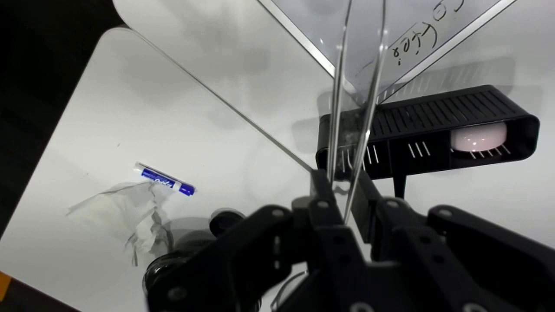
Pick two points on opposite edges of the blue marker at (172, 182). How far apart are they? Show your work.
Physical size ≈ 12.3 cm
Edge pixels: (135, 166), (193, 192)
Size in pixels = √((193 − 135)² + (192 − 166)²) = 64 px
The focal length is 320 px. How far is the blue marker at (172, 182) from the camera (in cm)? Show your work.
Distance from the camera = focal length × physical size ÷ size in pixels = 320 × 12.3 ÷ 64 = 61.5 cm
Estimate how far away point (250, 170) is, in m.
0.596
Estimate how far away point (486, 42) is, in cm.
42.5
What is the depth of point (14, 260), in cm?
89.0
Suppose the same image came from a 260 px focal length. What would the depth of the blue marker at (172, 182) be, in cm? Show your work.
Distance from the camera = focal length × physical size ÷ size in pixels = 260 × 12.3 ÷ 64 = 50.0 cm
